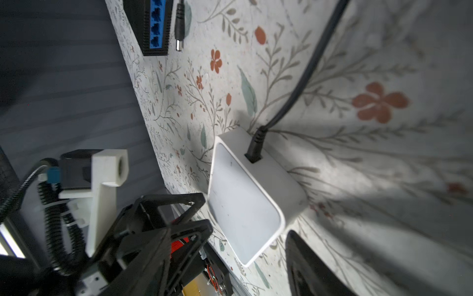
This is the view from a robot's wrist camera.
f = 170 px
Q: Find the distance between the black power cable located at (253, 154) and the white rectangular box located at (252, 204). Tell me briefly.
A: roughly 3 cm
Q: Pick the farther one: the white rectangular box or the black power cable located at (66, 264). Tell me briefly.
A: The black power cable, by depth.
